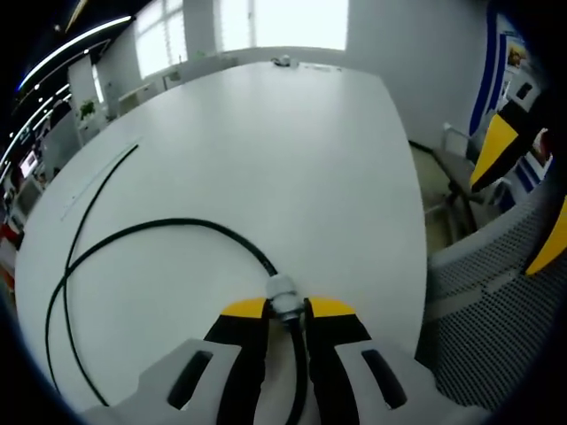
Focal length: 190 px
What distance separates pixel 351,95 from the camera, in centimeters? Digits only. 49.7
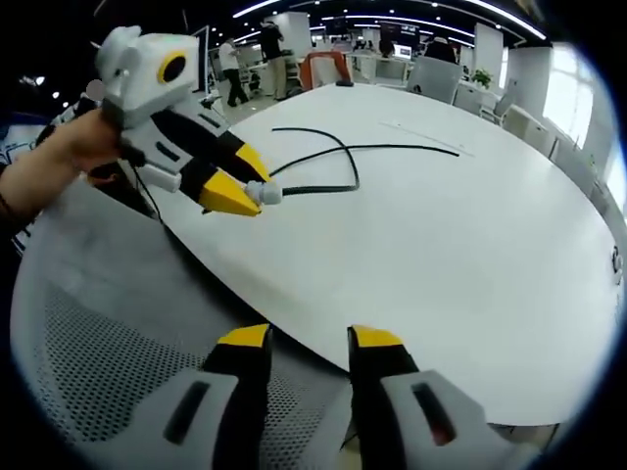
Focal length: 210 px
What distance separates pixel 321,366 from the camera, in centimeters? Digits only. 18.4
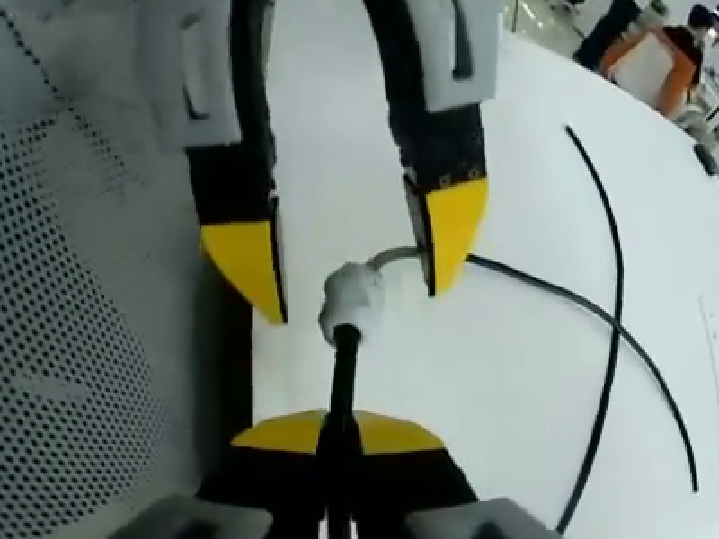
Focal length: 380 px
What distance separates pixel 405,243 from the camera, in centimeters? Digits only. 25.4
